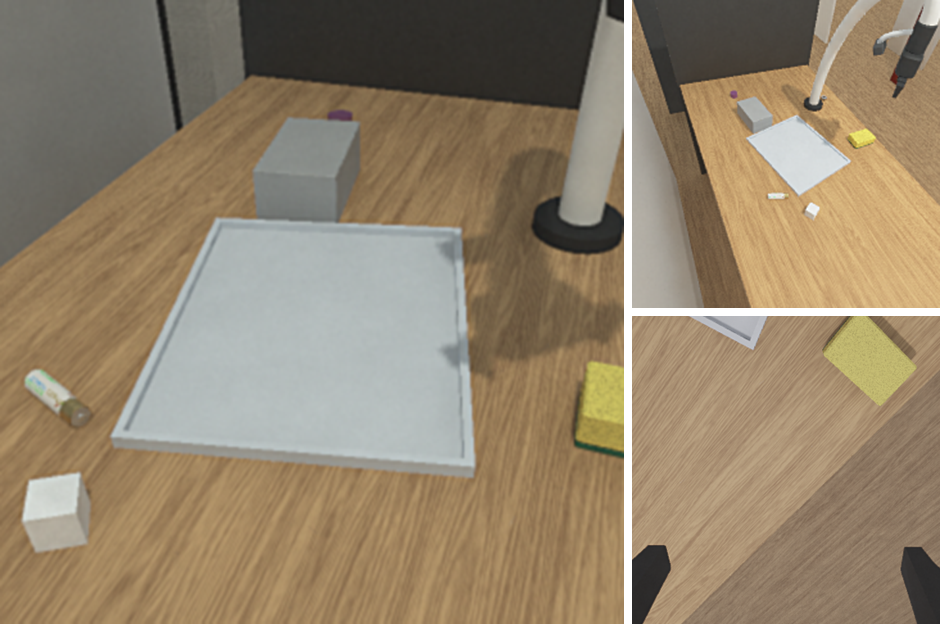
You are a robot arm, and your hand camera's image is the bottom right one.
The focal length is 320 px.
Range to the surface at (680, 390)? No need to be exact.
roughly 409 mm

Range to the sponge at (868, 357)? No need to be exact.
roughly 344 mm

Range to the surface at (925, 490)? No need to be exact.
roughly 1254 mm

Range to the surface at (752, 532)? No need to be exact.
roughly 505 mm

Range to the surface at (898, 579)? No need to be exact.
roughly 1481 mm

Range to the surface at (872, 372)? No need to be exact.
roughly 351 mm

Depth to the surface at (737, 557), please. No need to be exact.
roughly 529 mm

